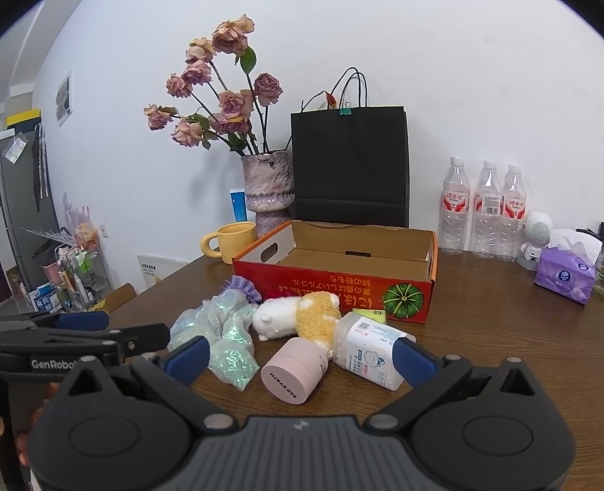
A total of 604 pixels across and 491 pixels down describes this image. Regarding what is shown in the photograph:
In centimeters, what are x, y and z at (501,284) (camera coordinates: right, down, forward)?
(39.1, 2.5, 45.0)

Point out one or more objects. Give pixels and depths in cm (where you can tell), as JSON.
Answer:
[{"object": "yellow mug", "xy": [234, 240], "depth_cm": 61.1}, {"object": "clear cotton-swab container", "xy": [371, 351]}, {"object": "purple tissue pack", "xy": [566, 276]}, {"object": "pink jar", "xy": [296, 372], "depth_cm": 25.5}, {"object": "black paper bag", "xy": [350, 166], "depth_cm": 54.6}, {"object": "purple pouch", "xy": [245, 287]}]

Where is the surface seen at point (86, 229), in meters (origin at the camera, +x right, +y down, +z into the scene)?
(-1.376, -0.272, 1.392)

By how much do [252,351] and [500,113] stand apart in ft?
2.247

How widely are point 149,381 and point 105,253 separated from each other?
1847 millimetres

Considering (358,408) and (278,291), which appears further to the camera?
(278,291)

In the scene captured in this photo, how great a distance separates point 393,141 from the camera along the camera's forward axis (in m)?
0.481

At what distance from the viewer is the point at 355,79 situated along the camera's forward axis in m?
0.550

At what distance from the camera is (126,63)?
79.8 cm

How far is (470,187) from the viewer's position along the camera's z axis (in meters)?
0.544

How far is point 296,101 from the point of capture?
0.636 m

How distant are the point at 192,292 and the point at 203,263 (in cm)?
14.4

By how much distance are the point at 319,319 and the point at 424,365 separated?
0.769 ft

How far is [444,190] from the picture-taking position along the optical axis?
54.7 cm

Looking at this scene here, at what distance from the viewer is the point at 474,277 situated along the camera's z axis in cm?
48.5

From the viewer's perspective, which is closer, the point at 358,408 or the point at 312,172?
the point at 358,408

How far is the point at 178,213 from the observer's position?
3.307 ft
